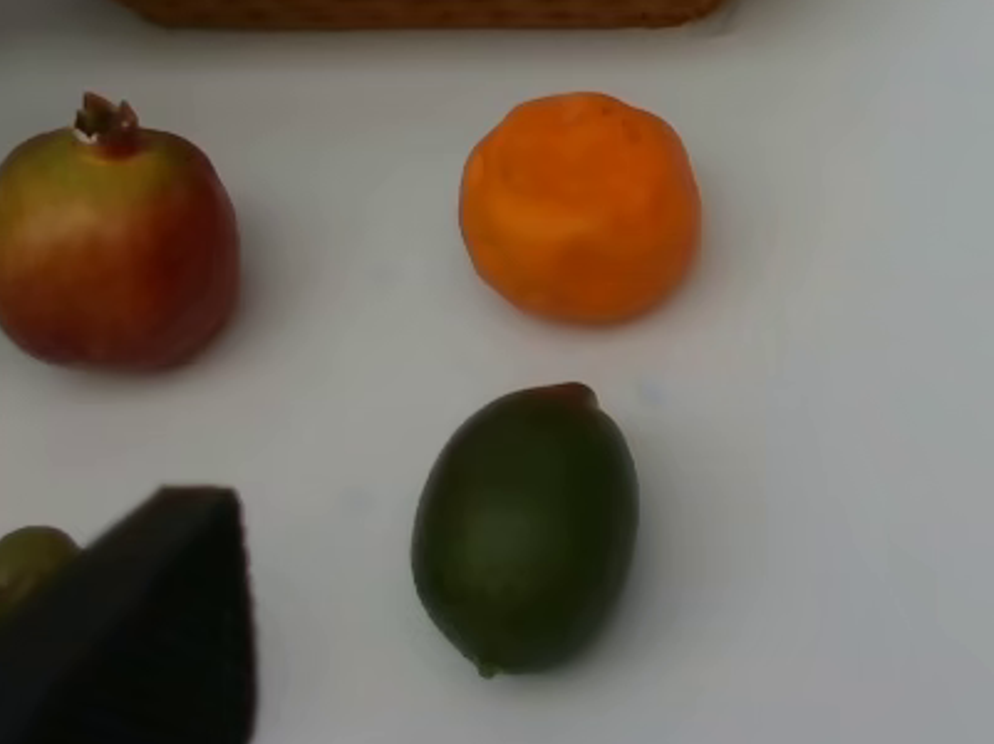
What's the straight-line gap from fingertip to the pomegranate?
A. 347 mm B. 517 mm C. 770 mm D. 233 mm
A
